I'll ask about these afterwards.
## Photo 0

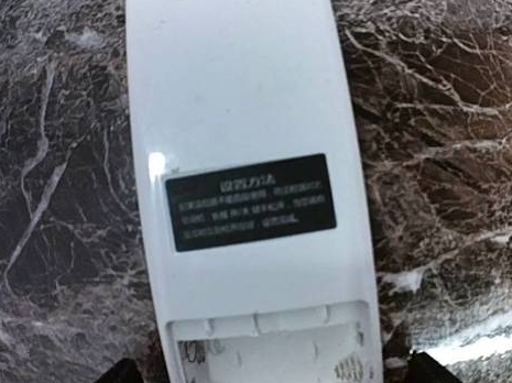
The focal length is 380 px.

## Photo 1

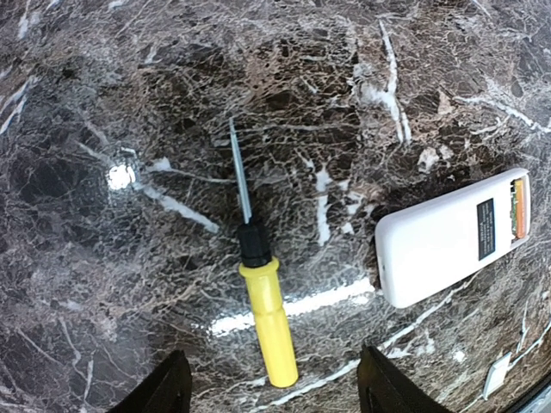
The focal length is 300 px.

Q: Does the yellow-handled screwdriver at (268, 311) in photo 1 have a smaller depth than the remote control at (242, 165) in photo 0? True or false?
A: false
